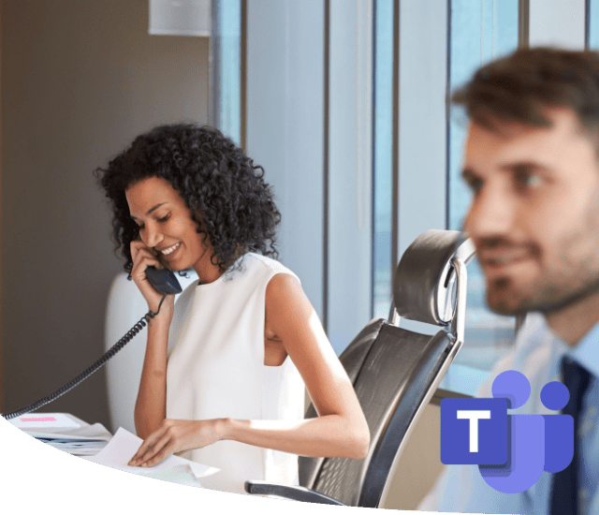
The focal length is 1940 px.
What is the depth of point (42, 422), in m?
3.291
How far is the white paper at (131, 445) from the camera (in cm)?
317.1
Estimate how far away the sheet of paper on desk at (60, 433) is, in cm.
329.7
